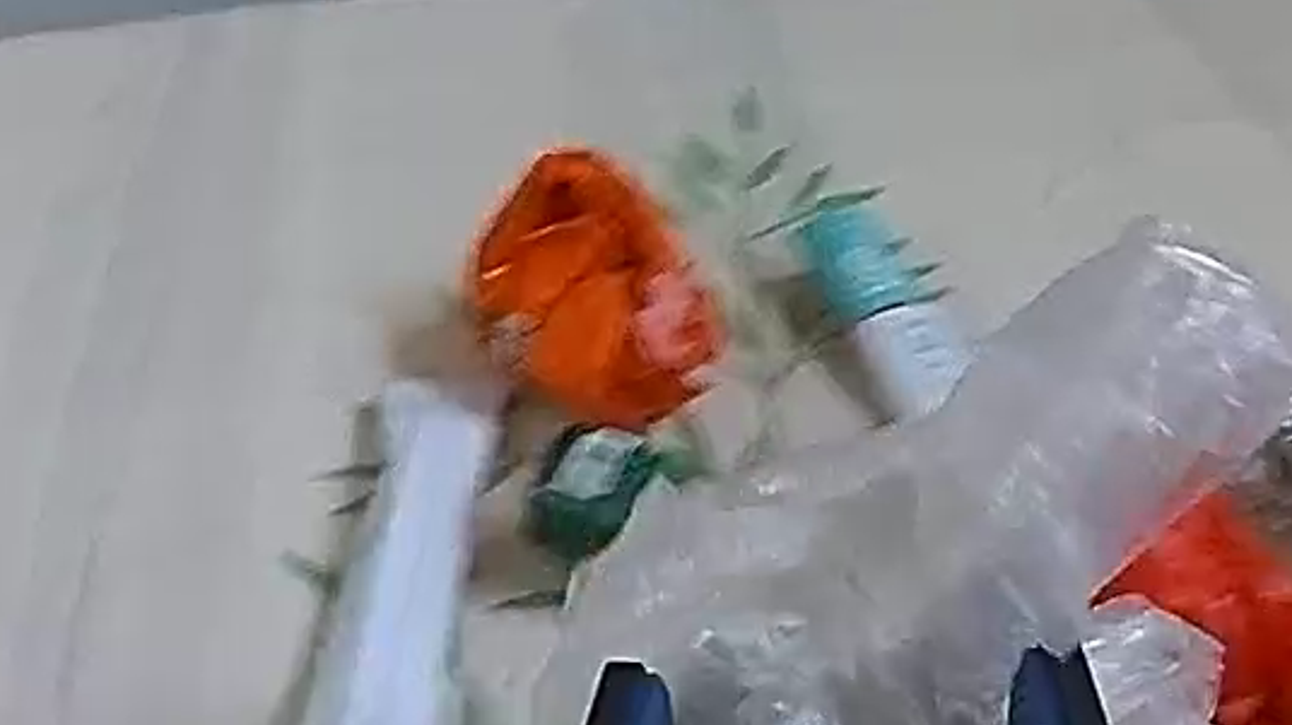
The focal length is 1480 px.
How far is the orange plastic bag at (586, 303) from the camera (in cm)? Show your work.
True size ≈ 4.1 cm
Edges: (514, 376), (669, 221)
Size in pixels = √((669 - 514)² + (376 - 221)²) = 219 px
Depth = focal length · true size / size in pixels = 1480 · 4.1 / 219 = 27.7 cm
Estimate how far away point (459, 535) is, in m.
0.239
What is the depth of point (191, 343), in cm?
28.5
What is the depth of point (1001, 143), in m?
0.371
